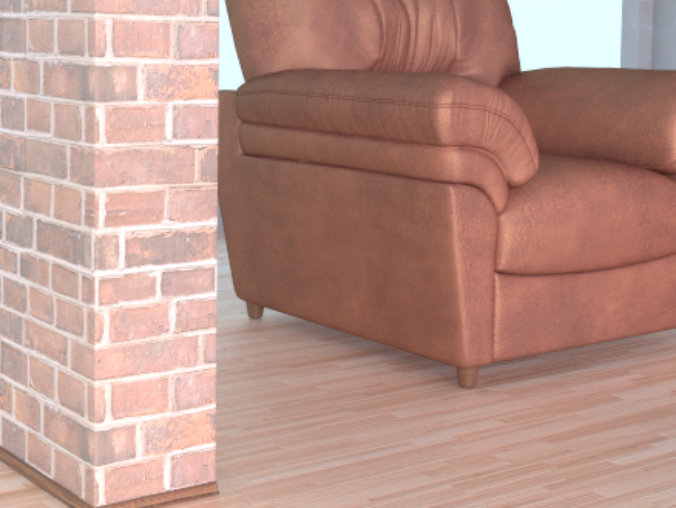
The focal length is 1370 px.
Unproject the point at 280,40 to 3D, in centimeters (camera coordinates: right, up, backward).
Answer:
(-13, 49, -315)

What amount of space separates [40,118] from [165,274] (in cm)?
31

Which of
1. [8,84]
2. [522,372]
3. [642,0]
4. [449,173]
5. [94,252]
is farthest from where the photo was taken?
[642,0]

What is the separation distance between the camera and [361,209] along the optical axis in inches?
112

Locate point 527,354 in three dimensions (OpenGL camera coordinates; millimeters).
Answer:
(386, -204, -2806)

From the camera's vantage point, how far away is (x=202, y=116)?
2041 mm

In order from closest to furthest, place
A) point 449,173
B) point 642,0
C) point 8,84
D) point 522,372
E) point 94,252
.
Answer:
point 94,252, point 8,84, point 449,173, point 522,372, point 642,0

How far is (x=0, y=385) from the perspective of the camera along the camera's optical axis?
2.30 metres

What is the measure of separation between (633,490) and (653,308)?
914 millimetres

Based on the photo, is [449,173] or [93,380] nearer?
[93,380]

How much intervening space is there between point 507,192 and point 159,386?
3.05ft

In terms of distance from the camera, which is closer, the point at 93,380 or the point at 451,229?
the point at 93,380

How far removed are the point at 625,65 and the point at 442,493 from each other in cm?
400

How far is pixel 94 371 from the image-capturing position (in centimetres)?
200

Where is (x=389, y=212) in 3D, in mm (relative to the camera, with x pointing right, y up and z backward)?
(105, 85, -2782)

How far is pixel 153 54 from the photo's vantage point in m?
1.98

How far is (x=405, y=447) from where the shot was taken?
2383mm

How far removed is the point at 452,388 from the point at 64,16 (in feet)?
3.81

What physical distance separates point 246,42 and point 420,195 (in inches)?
28.6

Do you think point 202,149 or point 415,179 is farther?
point 415,179

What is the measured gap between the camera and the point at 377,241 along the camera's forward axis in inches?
112

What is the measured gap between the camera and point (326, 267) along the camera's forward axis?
9.90 feet

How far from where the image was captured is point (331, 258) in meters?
2.99
